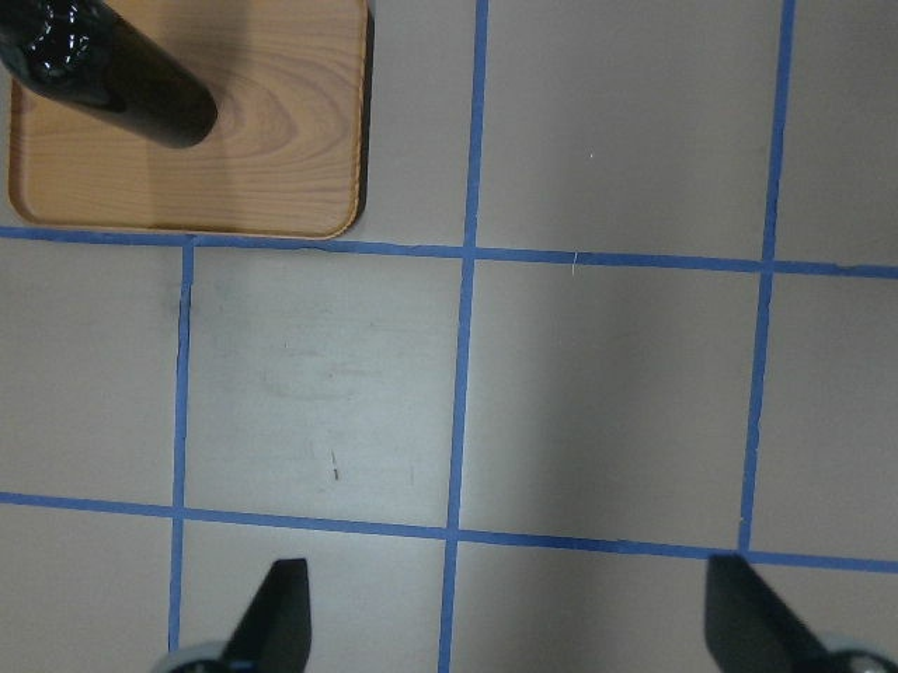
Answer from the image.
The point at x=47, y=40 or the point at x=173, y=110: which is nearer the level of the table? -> The point at x=173, y=110 is lower.
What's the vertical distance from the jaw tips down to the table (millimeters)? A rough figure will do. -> The tips are 382 mm up.
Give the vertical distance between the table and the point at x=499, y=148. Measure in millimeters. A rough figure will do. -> Its height is 0 mm.
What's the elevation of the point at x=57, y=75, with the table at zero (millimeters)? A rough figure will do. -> Its height is 164 mm.
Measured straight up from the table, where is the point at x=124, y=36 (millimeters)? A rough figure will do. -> It's 129 mm up.
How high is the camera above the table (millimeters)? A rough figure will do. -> It's 540 mm up.
